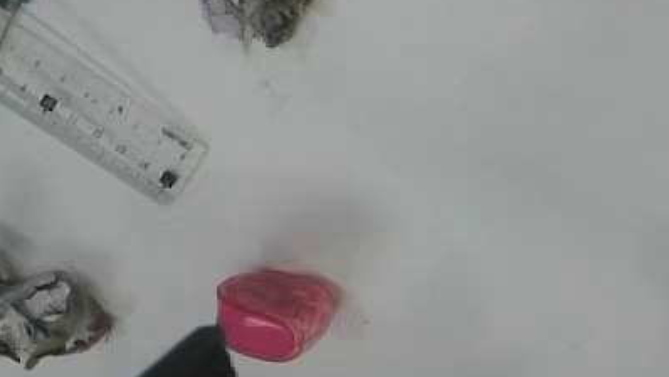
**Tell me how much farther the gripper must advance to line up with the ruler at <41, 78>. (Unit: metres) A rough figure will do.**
0.20

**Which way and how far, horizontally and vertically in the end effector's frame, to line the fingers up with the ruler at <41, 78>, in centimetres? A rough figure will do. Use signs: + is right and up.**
(-15, -2)

